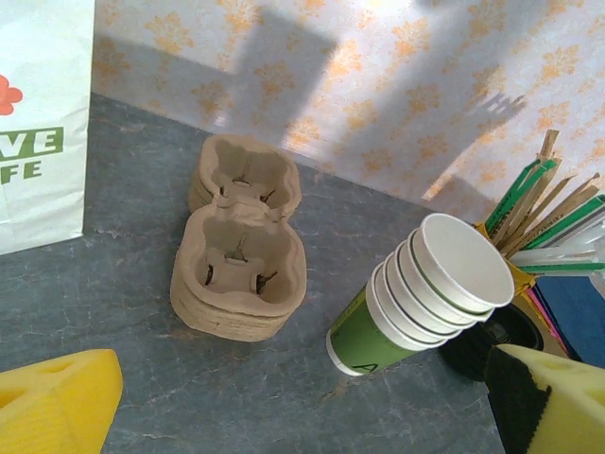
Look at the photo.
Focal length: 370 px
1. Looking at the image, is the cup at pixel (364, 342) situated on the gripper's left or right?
Should be right.
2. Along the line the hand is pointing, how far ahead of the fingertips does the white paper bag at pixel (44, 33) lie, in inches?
6 inches more.
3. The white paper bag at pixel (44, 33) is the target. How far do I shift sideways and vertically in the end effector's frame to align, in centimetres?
Go 14 centimetres left and 8 centimetres up.
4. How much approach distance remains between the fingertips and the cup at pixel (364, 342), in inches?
8 inches from the fingertips.
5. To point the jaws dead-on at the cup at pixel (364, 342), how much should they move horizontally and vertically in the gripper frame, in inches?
Go 2 inches right and 7 inches down.
